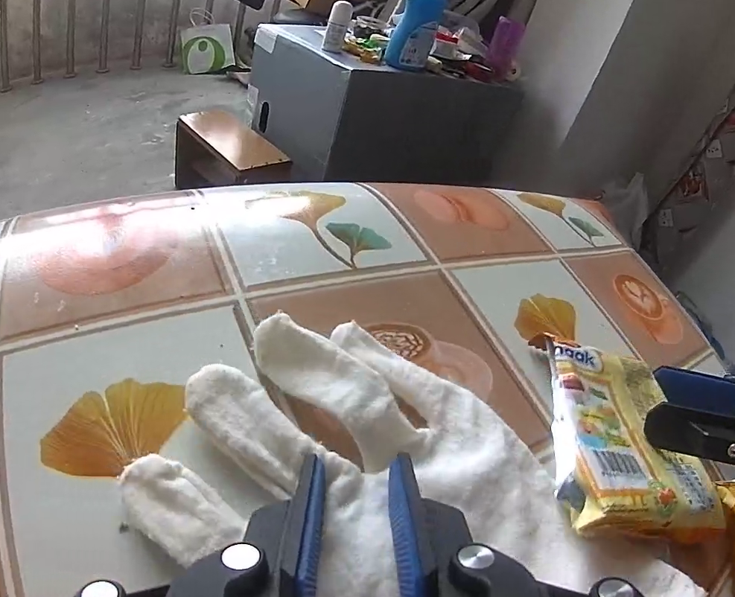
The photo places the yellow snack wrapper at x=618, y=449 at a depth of 14 centimeters.
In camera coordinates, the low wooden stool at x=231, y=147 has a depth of 85 centimeters.
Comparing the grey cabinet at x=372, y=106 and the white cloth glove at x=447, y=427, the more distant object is the grey cabinet.
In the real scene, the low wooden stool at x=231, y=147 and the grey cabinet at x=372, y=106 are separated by 29 centimeters, point to point.
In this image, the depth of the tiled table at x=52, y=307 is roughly 14 centimeters.
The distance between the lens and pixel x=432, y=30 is 73 centimeters.
